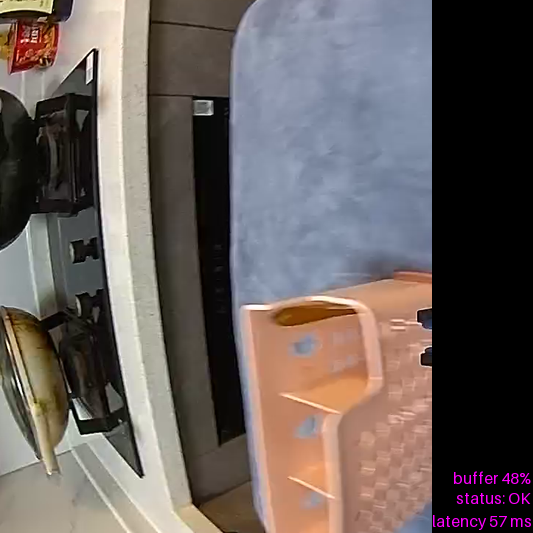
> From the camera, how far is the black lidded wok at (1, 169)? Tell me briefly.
Depth: 69.5 centimeters.
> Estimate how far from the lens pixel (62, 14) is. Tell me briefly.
Somewhere near 82.0 centimeters.
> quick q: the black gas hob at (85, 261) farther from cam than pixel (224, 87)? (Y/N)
Y
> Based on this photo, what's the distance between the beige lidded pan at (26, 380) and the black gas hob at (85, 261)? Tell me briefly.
About 23.7 centimeters, straight-line.
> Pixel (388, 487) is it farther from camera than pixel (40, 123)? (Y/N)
N
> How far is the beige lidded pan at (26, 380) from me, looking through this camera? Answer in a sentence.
I'd estimate 76.8 centimeters.
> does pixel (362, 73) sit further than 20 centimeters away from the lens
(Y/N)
Y
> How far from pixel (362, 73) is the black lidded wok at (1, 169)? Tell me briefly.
approx 59.4 centimeters
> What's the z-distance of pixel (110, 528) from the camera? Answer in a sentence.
That's 87.6 centimeters.
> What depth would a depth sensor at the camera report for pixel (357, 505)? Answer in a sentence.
Pixel (357, 505) sits about 23.1 centimeters away.
